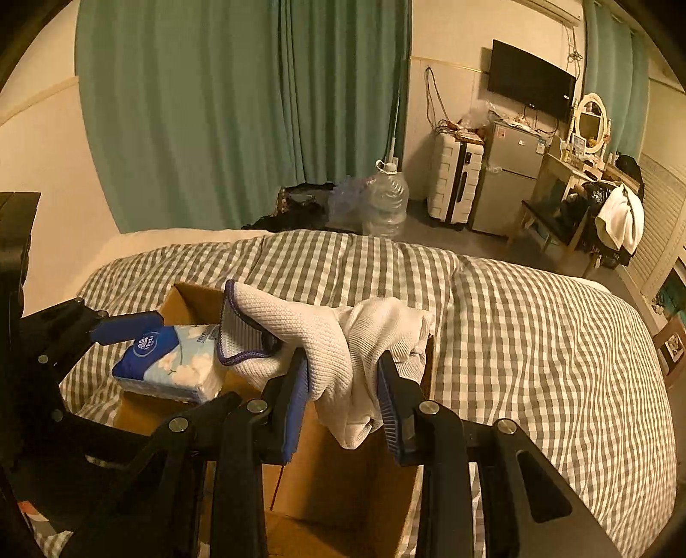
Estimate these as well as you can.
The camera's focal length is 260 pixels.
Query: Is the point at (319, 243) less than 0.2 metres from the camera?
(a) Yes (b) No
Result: (b)
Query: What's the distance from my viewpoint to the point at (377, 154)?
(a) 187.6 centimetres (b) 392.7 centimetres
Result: (a)
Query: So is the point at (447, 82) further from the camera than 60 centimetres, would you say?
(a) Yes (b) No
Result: (a)
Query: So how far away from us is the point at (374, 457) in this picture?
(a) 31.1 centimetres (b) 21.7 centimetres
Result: (b)
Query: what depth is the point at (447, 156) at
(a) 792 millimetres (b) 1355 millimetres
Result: (b)
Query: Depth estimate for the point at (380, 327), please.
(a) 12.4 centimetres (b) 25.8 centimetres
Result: (a)
